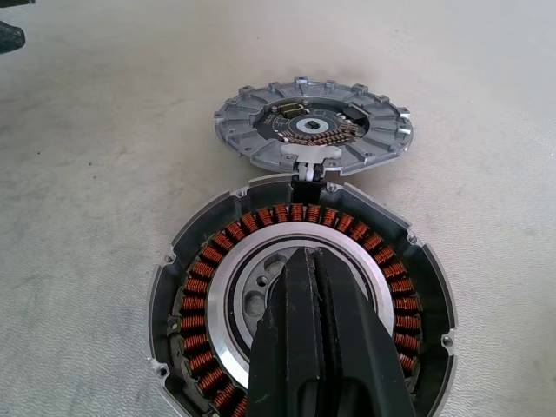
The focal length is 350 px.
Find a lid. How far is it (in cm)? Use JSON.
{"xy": [304, 126], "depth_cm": 16.4}
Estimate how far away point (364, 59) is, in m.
0.215
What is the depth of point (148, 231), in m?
0.143
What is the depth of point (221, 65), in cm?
20.8
